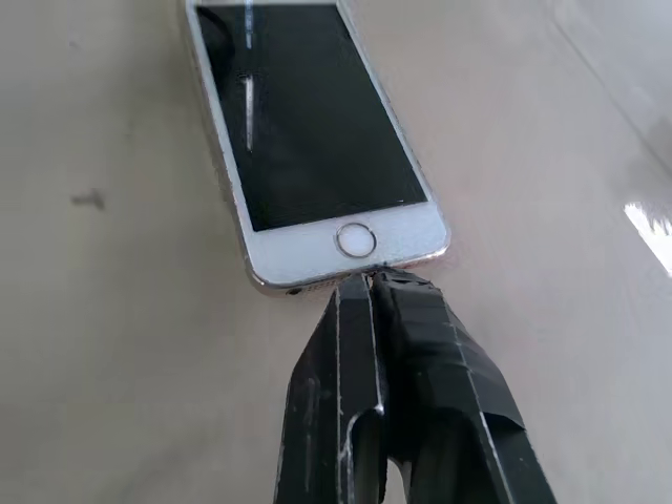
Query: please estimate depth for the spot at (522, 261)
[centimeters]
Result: 13.4 centimeters
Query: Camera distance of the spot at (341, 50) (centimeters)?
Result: 14.2 centimeters
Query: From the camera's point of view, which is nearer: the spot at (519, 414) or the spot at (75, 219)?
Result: the spot at (519, 414)
